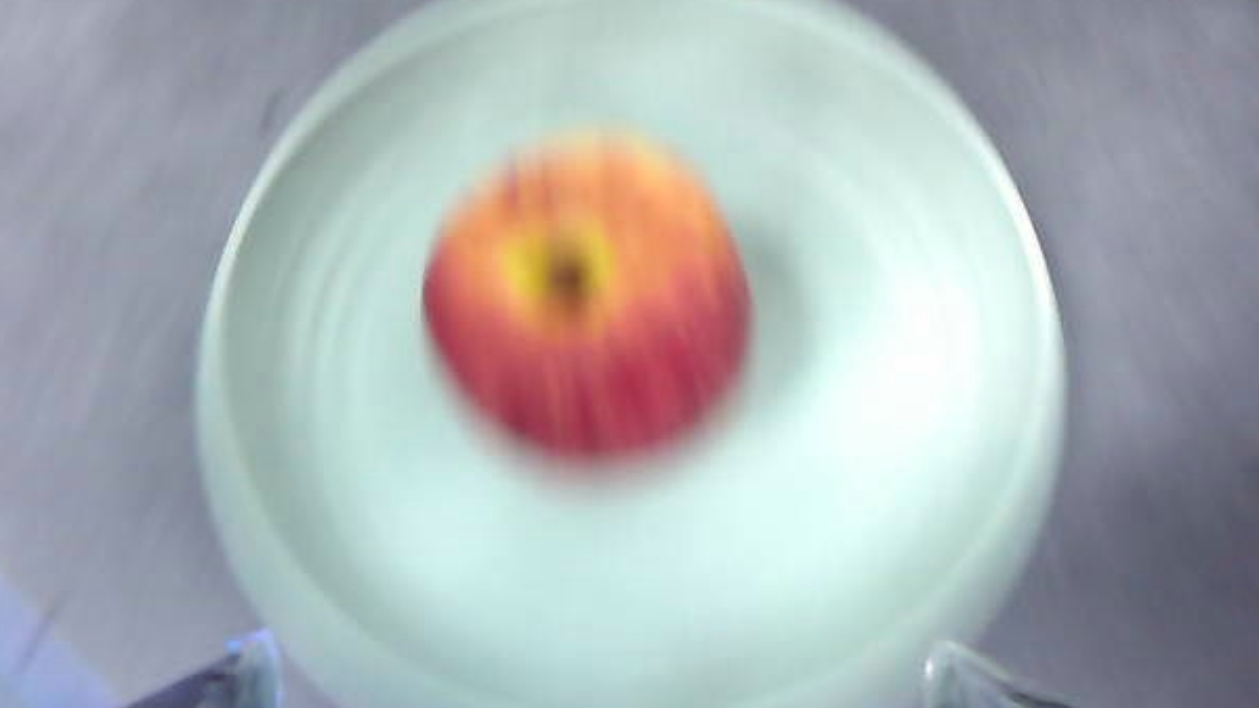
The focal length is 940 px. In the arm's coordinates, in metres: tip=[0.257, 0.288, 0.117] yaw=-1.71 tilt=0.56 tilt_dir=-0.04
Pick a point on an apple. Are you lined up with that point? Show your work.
Apple: pixel (587, 293)
Where the gripper would land: (627, 666)
Offset right in the image ≈ -0.007 m
Offset up in the image ≈ 0.071 m
Image right, in the arm's axes = (cos(yaw), sin(yaw)) = (cos(-1.71), sin(-1.71)) = (-0.139, -0.990)
Image up, in the arm's axes = (-sin(yaw), cos(yaw)) = (0.990, -0.139)
Move = offset right * image right + offset up * image up = -0.007 * (-0.139, -0.990) + 0.071 * (0.990, -0.139) = (0.071, -0.003) m
Target = tip + move = (0.257, 0.288) + (0.071, -0.003) = (0.328, 0.285) m
Length of the move = sqrt(0.071^2 + (-0.003)^2) = 0.071 m
Lined up (within 0.02 m)? 0.071 >= 0.02, so no
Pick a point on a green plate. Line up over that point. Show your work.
Green plate: pixel (845, 618)
Where the gripper would land: (627, 666)
Offset right in the image ≈ 0.053 m
Offset up in the image ≈ 0.012 m
Image right, in the arm's axes = (cos(yaw), sin(yaw)) = (cos(-1.71), sin(-1.71)) = (-0.139, -0.990)
Image up, in the arm's axes = (-sin(yaw), cos(yaw)) = (0.990, -0.139)
Move = offset right * image right + offset up * image up = 0.053 * (-0.139, -0.990) + 0.012 * (0.990, -0.139) = (0.005, -0.054) m
Target = tip + move = (0.257, 0.288) + (0.005, -0.054) = (0.262, 0.234) m
Length of the move = sqrt(0.005^2 + (-0.054)^2) = 0.054 m
Lined up before the move (within 0.02 m)? 0.054 >= 0.02, so no
